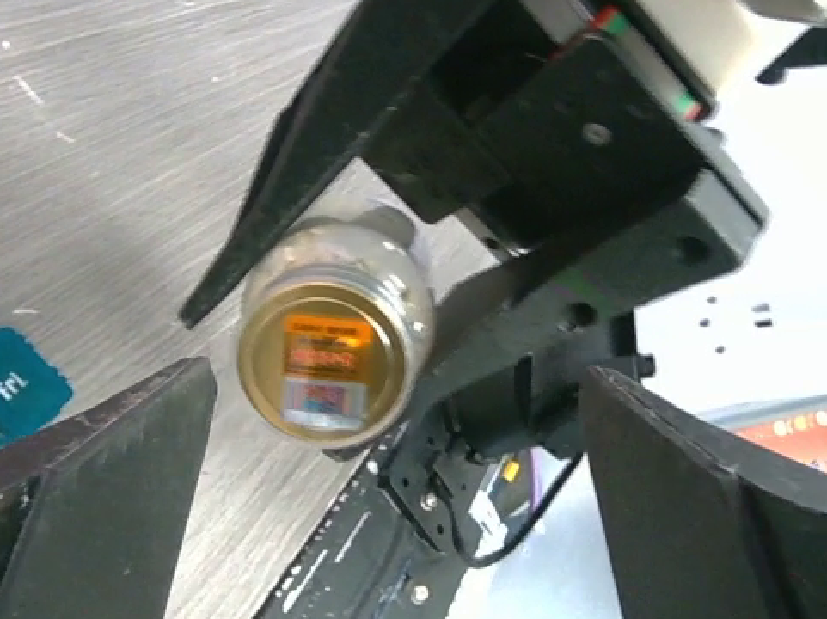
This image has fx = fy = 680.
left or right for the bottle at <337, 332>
Left
